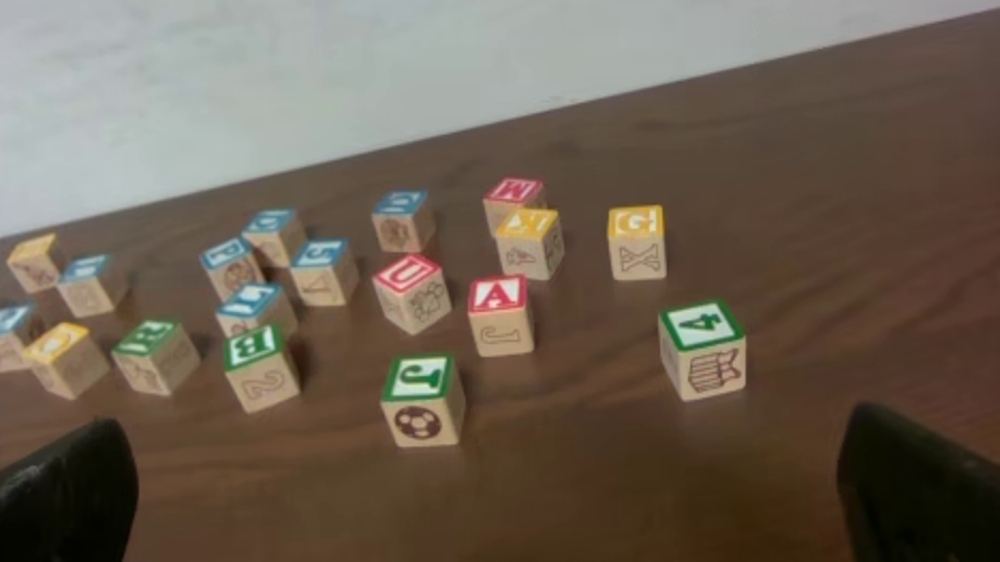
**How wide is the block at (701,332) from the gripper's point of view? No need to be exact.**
36 millimetres

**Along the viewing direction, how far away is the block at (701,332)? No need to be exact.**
305 millimetres

